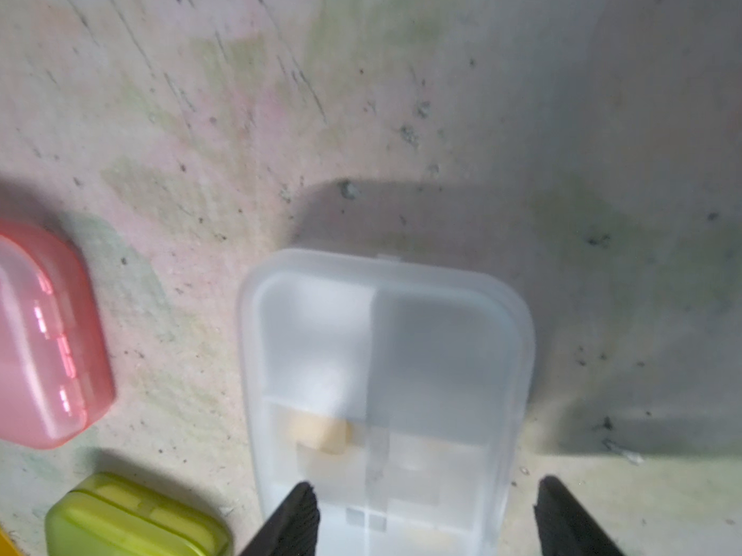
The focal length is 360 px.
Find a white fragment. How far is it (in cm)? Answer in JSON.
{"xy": [633, 456], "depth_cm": 10.1}
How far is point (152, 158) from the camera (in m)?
0.099
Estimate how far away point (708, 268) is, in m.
0.081
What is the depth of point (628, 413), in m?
0.096
